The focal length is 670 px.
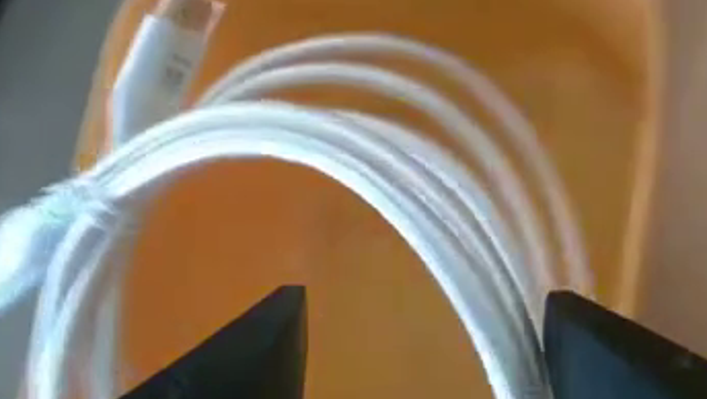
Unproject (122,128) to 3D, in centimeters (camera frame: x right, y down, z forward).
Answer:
(-5.9, -1.8, 17.0)

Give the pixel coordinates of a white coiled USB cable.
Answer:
[321, 157]

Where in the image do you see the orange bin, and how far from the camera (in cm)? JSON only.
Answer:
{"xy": [607, 73], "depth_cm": 17.5}

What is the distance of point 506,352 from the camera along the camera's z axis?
11.3cm

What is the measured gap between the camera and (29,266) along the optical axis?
0.549 feet

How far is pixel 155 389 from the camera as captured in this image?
0.235ft

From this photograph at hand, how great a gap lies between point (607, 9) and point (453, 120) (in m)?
0.042

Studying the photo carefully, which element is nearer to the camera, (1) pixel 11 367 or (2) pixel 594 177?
(2) pixel 594 177

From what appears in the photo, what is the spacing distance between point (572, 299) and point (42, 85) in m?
2.171

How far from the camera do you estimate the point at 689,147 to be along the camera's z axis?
172 mm

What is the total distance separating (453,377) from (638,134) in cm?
8.4

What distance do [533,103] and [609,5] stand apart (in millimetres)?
43

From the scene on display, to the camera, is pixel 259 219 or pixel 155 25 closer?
pixel 155 25

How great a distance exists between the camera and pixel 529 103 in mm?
187

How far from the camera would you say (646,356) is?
0.259 ft

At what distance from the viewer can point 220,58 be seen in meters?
0.189

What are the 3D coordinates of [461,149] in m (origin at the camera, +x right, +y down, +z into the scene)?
(0.025, -0.012, 0.155)

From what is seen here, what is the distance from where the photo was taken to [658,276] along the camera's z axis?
0.169m

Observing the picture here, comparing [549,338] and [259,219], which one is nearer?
[549,338]
